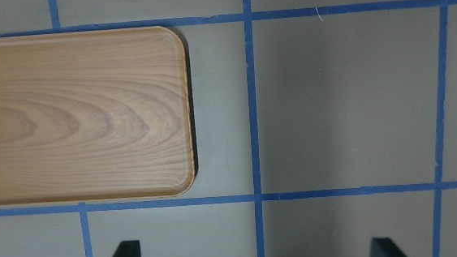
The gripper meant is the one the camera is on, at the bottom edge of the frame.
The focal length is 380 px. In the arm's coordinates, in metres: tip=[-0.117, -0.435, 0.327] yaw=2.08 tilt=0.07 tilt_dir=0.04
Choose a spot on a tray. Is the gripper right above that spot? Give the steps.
Tray: at (74, 116)
Where the gripper would land: (241, 115)
Gap right in the picture ≈ -0.217 m
Gap up in the picture ≈ 0.000 m
Picture right, in the arm's axes = (cos(yaw), sin(yaw)) = (cos(2.08), sin(2.08)) = (-0.487, 0.873)
Picture up, in the arm's axes = (-sin(yaw), cos(yaw)) = (-0.873, -0.487)
Move = gap right * picture right + gap up * picture up = -0.217 * (-0.487, 0.873) + 0.000 * (-0.873, -0.487) = (0.106, -0.189) m
Target = tip + move = (-0.117, -0.435) + (0.106, -0.189) = (-0.011, -0.624) m
Length of the move = sqrt(0.106^2 + (-0.189)^2) = 0.217 m
Lined up (within 0.02 m)? 0.217 >= 0.02, so no
